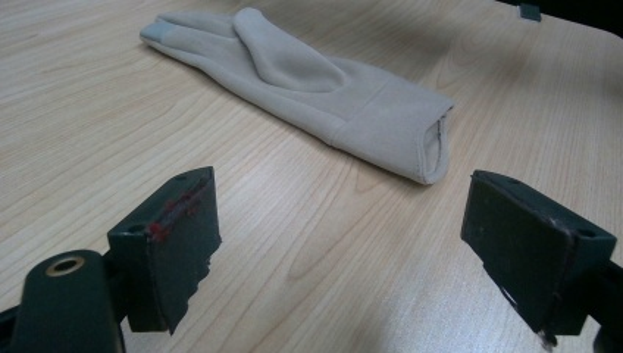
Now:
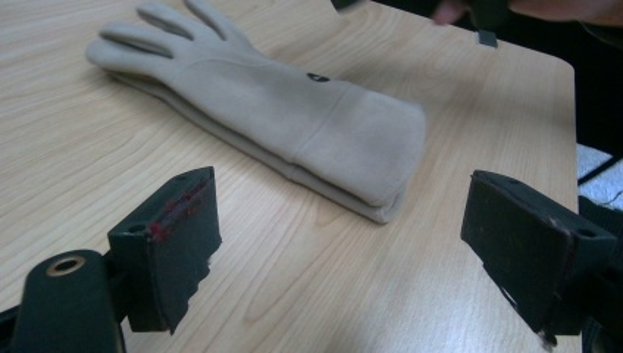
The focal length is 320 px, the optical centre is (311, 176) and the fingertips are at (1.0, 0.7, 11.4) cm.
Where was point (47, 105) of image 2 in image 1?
[94, 75]
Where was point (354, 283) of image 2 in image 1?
[395, 247]
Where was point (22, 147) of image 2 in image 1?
[73, 113]
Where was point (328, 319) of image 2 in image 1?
[369, 280]
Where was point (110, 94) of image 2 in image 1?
[152, 65]
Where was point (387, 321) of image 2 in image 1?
[428, 284]
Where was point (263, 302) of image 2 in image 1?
[306, 261]
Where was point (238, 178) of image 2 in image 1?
[278, 144]
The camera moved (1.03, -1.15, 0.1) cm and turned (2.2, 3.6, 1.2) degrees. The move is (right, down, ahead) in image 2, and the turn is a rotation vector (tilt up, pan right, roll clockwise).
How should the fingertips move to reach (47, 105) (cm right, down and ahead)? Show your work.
Same point in image 1: (94, 75)
Lens distortion: small
Corrected for the turn = (94, 75) rotated by (-2.2, -3.6, -1.2) degrees = (64, 89)
Disparity in x = 64 - 47 = 17 px
Pixels from centre = 64 - 311 = -247 px
Depth = (focal length * move right - pixels from centre * move ahead) / disparity = (320 * 1.03 - (-247) * 0.1) / 17 = (329.6 - (-24.7)) / 17 = 354.3 / 17 = 20.8 cm
Right of the camera: about -17.3 cm
Down from the camera: about -4.7 cm
Offset = (right, down, depth) - fingertips = (-17.3, -4.7, 20.8) - (1.0, 0.7, 11.4) = (-18.3, -5.4, 9.4) cm
If I closed now, would that point be between the fingertips? no
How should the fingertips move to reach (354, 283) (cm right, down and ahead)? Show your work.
Same point in image 1: (395, 247)
Lens distortion: small
Corrected for the turn = (395, 247) rotated by (-2.2, -3.6, -1.2) degrees = (376, 257)
Disparity in y = 257 - 283 = -26 px
Pixels from centre = 257 - 176 = 81 px
Depth = (focal length * move down - pixels from centre * move ahead) / disparity = (320 * (-1.15) - 81 * 0.1) / (-26) = (-368 - 8.1) / (-26) = -376.1 / (-26) = 14.5 cm
Right of the camera = (x - centre x) * depth / focal length = (354 - 311) * 14.5 / 320 = 1.9 cm
Down from the camera = (y - centre y) * depth / focal length = (283 - 176) * 14.5 / 320 = 4.8 cm
Offset = (right, down, depth) - fingertips = (1.9, 4.8, 14.5) - (1.0, 0.7, 11.4) = (0.9, 4.1, 3.1) cm
If I closed now, would that point be between the fingertips? no
